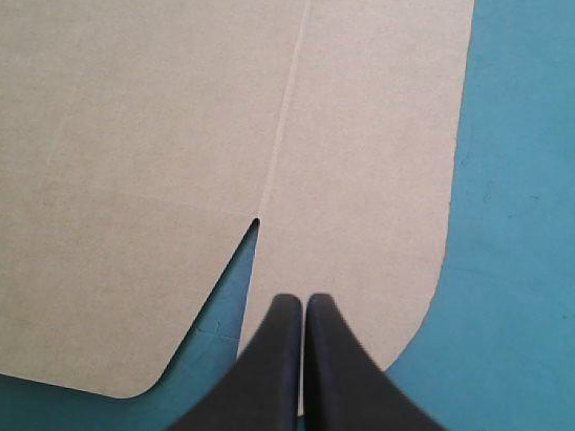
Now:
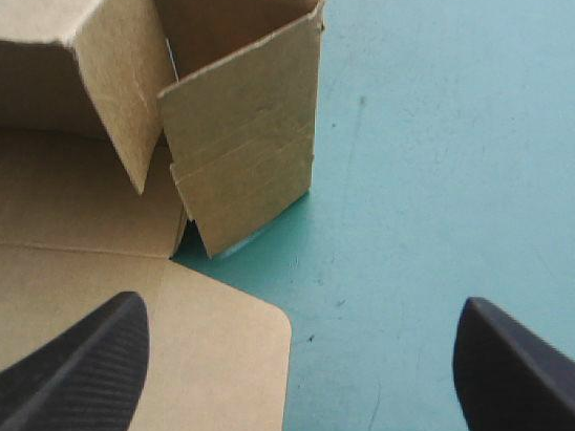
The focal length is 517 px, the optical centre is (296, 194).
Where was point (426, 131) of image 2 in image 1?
out of view
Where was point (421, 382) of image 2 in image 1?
[487, 221]
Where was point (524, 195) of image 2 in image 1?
out of view
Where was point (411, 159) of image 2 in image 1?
out of view
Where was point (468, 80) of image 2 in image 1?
out of view
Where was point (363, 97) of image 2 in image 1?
out of view
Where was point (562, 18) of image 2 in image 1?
out of view
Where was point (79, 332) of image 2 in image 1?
on the gripper
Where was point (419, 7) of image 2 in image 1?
out of view
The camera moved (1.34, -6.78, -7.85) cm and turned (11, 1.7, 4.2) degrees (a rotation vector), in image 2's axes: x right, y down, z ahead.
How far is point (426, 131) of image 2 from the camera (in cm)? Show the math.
Match in image 1: out of view, so can't triangulate
Depth by eye ≈ 45.2 cm
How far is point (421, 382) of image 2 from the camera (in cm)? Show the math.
Match in image 1: (487, 221)
Lens distortion: small
With the camera's turn undone = (487, 221) rotated by (-11, -1.7, -4.2) degrees = (480, 308)
Disparity in y = 308 − 382 = -74 px
Pixels from centre = 308 − 194 = 114 px
Depth = (focal length × move down − pixels from centre × move ahead) / disparity = (517 × (-6.78) − 114 × (-7.85)) / (-74) = (-3505.26 − (-894.9)) / (-74) = -2610.36 / (-74) = 35.3 cm
